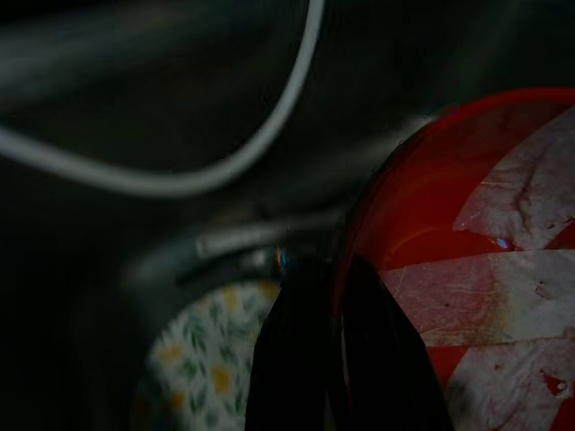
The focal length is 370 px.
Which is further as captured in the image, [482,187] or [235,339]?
[235,339]

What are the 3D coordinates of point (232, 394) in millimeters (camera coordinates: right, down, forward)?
(-40, 123, 249)

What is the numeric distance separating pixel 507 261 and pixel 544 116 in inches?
2.32

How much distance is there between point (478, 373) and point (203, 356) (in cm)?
18.4

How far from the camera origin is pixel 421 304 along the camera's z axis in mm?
134

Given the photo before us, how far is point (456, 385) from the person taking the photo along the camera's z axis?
135 mm

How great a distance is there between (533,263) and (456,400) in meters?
0.060

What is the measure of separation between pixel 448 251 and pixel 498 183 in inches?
1.20

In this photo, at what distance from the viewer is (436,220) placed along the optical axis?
5.43 inches

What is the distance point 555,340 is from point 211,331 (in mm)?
204

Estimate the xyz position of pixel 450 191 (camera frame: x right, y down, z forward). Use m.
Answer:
(0.058, -0.008, 0.133)

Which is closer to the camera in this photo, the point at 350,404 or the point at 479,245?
the point at 350,404

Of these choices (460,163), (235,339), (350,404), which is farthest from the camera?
(235,339)

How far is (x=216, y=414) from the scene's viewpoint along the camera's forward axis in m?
0.245

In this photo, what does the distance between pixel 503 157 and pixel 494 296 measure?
5.3cm

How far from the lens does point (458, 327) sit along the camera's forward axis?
136 millimetres

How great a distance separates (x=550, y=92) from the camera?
10.0 centimetres

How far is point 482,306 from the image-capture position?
138mm

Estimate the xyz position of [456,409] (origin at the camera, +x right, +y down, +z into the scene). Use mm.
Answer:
(61, 72, 135)

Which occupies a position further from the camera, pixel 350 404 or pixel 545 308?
pixel 545 308

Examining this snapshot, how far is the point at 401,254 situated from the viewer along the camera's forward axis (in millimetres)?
137

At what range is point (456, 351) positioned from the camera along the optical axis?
135 millimetres

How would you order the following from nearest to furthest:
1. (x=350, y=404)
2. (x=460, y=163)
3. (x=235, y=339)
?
(x=350, y=404)
(x=460, y=163)
(x=235, y=339)
